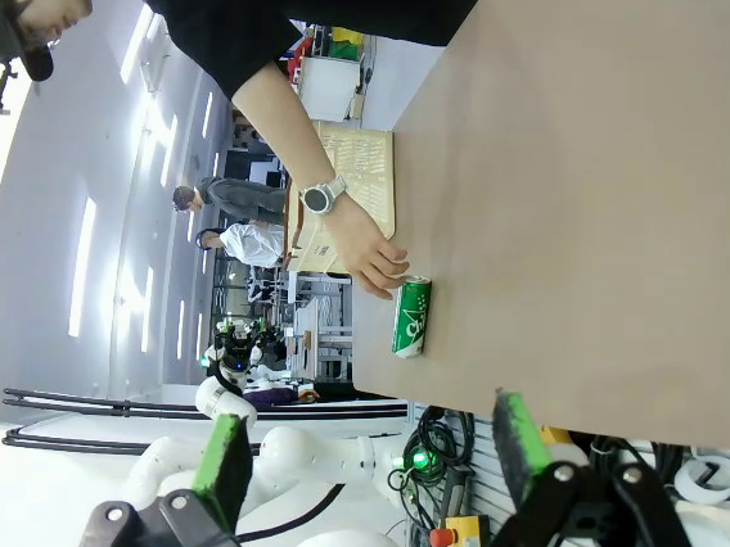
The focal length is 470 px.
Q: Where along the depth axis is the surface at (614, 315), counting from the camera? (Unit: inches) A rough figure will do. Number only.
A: 14
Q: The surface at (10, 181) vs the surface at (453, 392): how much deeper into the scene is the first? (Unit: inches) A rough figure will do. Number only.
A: 65
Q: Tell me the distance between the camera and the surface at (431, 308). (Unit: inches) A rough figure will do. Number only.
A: 30
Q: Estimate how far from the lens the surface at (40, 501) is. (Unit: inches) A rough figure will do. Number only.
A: 56
